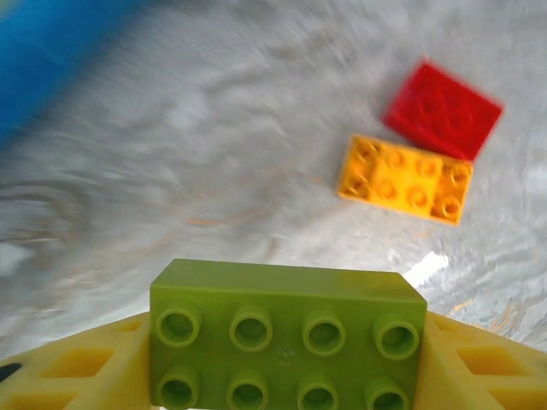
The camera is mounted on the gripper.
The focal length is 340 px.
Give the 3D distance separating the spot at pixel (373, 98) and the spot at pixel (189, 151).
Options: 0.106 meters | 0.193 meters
0.106 meters
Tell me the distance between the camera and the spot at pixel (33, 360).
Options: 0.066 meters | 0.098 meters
0.066 meters
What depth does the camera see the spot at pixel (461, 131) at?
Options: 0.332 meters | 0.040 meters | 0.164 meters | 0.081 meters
0.164 meters
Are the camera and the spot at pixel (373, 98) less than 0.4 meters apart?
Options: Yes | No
Yes
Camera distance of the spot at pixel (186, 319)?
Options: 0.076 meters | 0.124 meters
0.076 meters
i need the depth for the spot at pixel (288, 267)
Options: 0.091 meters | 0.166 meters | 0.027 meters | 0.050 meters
0.091 meters
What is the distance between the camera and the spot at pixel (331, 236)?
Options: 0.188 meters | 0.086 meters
0.188 meters
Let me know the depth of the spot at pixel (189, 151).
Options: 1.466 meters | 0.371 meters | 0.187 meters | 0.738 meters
0.187 meters
